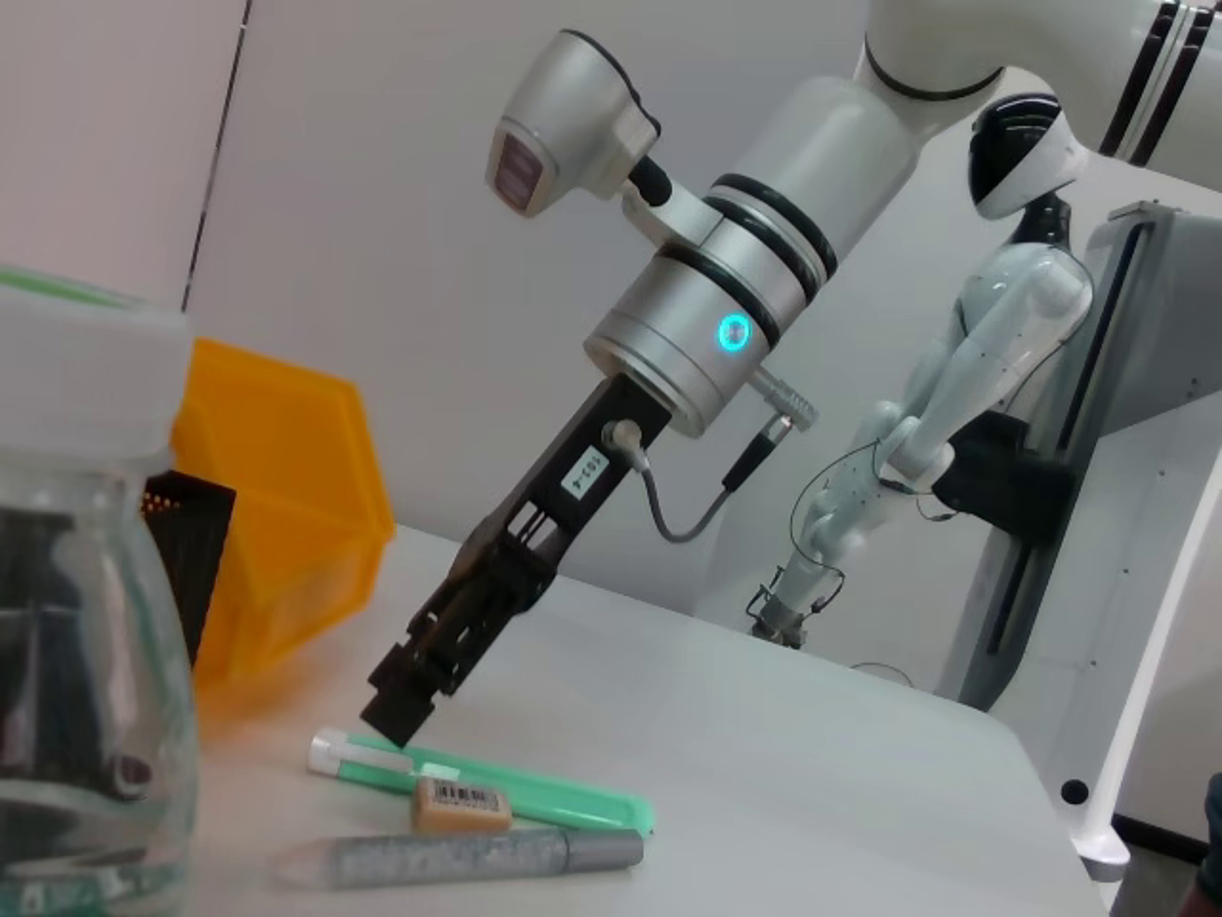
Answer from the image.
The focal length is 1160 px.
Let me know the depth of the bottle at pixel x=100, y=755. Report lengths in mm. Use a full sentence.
The bottle at pixel x=100, y=755 is at a depth of 142 mm.
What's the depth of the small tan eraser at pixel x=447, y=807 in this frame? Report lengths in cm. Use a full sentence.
The range from the camera to the small tan eraser at pixel x=447, y=807 is 40.0 cm.
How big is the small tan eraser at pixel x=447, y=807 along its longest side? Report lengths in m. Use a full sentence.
In real life, the small tan eraser at pixel x=447, y=807 is about 0.034 m long.
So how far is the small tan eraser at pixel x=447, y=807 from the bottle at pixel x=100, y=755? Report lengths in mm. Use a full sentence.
Between the small tan eraser at pixel x=447, y=807 and the bottle at pixel x=100, y=755, the distance is 271 mm.
